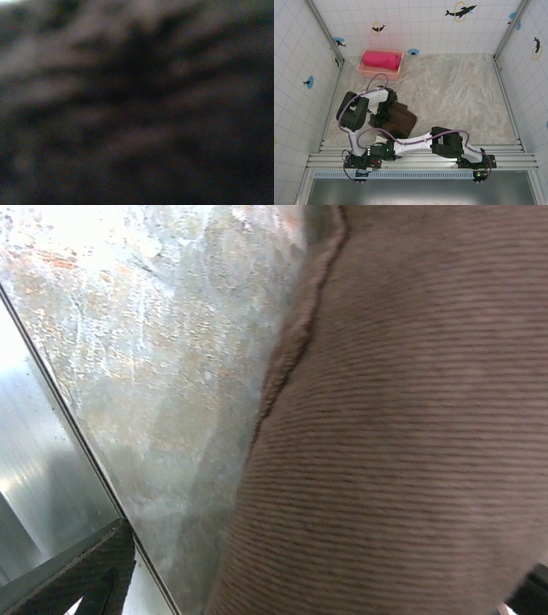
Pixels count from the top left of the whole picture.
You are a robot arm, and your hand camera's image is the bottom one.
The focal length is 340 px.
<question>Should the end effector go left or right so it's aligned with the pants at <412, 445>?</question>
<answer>right</answer>
